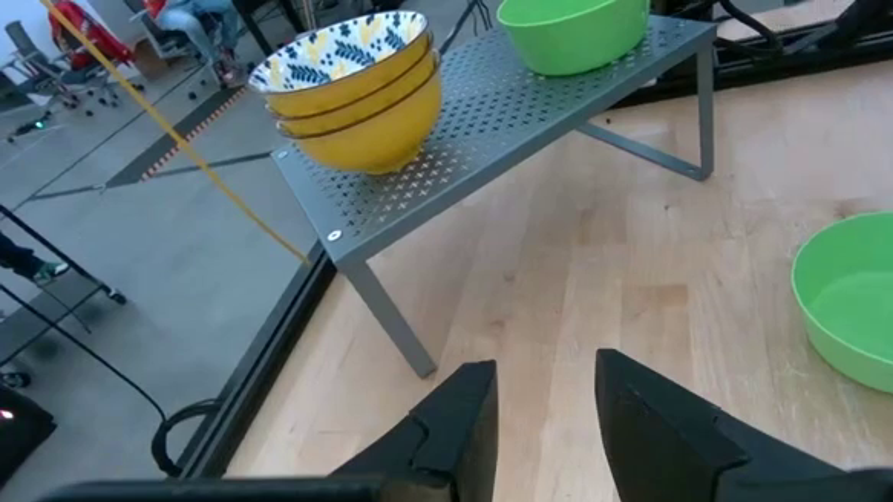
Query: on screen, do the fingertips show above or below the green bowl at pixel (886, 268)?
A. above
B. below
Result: B
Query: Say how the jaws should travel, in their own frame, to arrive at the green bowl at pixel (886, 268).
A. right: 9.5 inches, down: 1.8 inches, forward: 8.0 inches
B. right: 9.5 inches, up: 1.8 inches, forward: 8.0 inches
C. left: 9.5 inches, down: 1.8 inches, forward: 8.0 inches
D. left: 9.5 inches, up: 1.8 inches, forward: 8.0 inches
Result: A
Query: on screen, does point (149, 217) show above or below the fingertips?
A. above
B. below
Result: A
